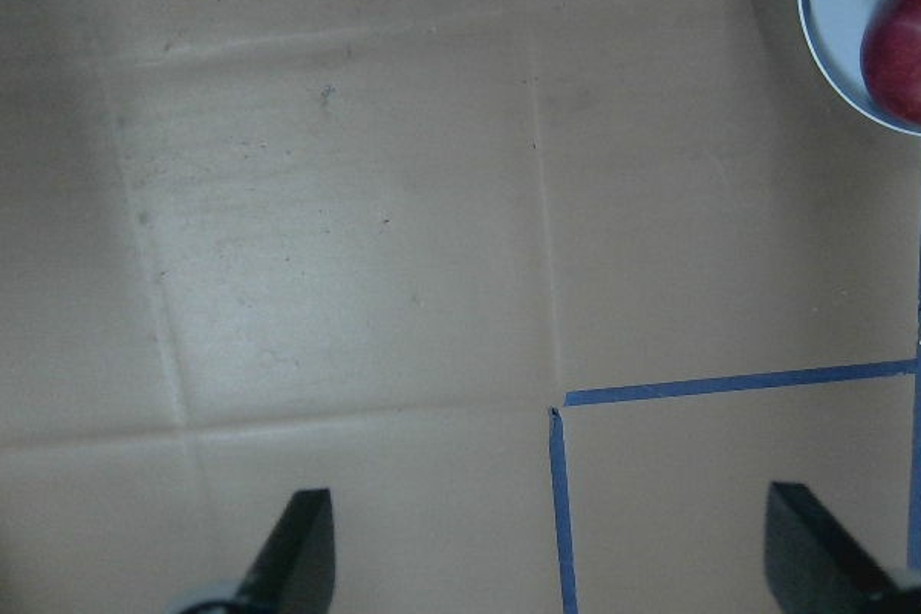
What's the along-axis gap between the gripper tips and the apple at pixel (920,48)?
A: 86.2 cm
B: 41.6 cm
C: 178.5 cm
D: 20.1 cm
D: 20.1 cm
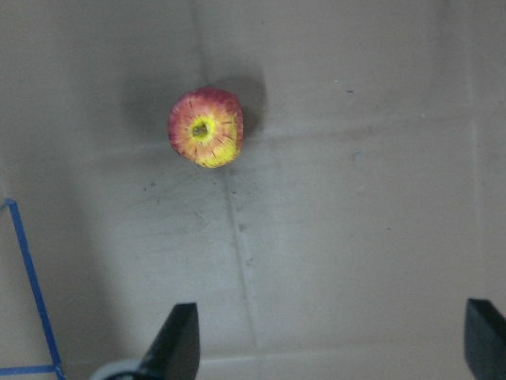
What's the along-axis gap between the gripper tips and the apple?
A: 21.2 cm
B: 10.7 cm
A: 21.2 cm
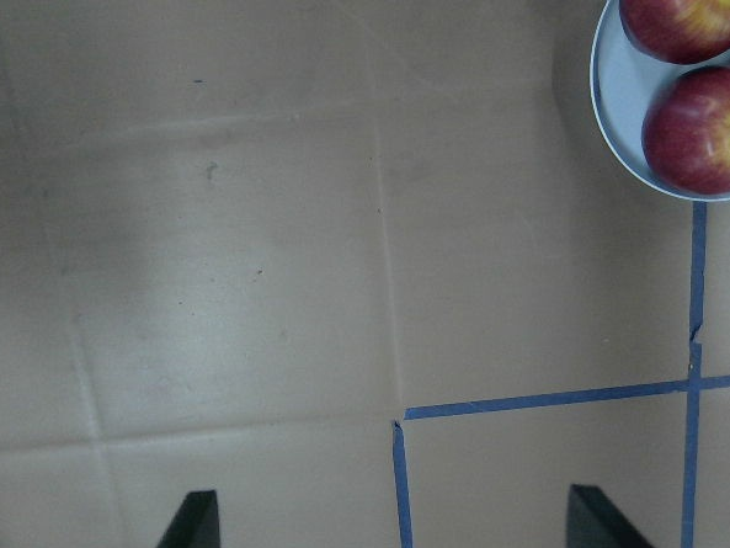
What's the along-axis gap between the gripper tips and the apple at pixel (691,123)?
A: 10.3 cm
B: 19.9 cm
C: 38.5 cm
B: 19.9 cm
